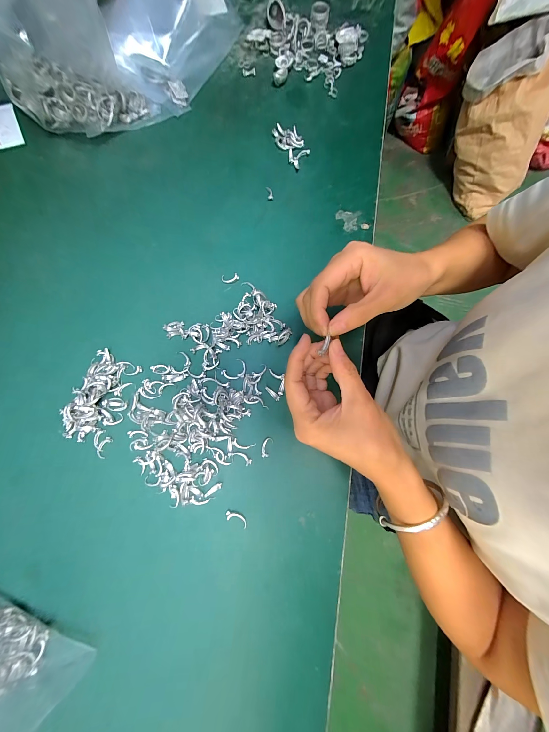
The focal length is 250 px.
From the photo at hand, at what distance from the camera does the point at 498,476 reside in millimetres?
164

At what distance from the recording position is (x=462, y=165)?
45.15 inches

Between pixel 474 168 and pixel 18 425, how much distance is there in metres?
1.73

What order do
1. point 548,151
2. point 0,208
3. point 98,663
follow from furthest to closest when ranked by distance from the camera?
1. point 548,151
2. point 0,208
3. point 98,663

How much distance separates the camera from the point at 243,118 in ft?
1.22

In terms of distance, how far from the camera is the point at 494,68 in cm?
98.5

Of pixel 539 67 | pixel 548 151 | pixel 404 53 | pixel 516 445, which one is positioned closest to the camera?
pixel 516 445

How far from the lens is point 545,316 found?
0.559 feet

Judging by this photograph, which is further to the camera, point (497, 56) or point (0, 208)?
point (497, 56)

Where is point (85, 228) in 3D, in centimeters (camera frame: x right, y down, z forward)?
(-24.7, -17.8, 32.6)

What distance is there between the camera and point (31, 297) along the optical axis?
30.5 cm

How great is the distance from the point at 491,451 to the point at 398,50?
1684 mm

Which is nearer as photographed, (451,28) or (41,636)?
(41,636)

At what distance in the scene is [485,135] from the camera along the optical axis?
3.372 feet

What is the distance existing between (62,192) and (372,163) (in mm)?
423

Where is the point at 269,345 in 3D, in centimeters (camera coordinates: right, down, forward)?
(-0.6, -2.3, 29.8)

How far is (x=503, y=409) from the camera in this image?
178 millimetres

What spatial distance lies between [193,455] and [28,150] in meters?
0.47

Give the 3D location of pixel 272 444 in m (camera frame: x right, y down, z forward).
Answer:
(-0.002, 0.089, 0.277)

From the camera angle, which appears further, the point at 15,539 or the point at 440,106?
the point at 440,106

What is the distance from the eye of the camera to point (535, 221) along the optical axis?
0.22m

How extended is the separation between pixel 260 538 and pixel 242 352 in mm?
203

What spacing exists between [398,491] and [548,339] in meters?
0.14
